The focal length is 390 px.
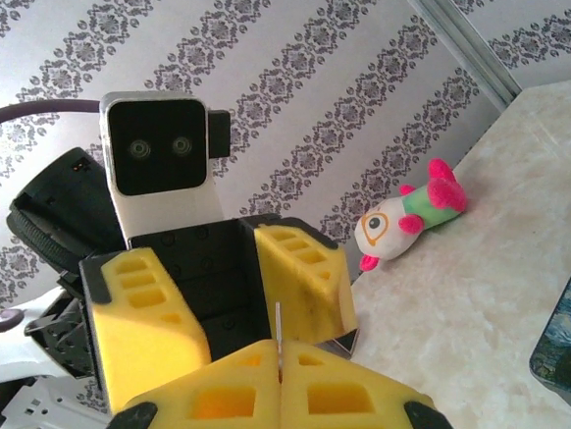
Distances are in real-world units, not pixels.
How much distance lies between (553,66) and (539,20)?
0.089m

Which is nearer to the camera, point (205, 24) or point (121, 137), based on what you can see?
point (121, 137)

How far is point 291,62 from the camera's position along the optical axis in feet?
2.272

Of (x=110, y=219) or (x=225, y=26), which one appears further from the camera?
(x=225, y=26)

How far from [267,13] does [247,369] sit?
0.706 m

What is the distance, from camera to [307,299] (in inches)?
5.39

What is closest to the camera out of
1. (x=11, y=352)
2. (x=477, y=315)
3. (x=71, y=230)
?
(x=71, y=230)

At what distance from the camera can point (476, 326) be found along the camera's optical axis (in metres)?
0.443

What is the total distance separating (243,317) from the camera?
0.190 meters

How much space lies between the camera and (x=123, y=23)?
623 millimetres

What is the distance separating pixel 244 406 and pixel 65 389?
1.507ft

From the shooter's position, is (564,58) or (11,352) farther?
(564,58)

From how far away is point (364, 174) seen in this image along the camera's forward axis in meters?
0.755

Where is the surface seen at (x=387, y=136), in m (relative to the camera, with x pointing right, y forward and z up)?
(0.196, 0.751, 0.150)

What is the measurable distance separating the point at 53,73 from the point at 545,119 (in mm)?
783

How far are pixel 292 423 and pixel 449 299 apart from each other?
497mm

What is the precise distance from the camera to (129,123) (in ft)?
0.528

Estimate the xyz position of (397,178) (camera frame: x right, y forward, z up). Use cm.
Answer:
(22.2, 76.9, 7.2)

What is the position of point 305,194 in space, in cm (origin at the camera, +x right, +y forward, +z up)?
(3.8, 74.1, 3.7)

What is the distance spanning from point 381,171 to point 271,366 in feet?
2.360

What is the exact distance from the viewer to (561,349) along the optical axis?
0.917ft

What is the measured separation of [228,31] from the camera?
0.661 metres

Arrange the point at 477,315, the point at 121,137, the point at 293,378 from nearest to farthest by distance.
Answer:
the point at 293,378, the point at 121,137, the point at 477,315
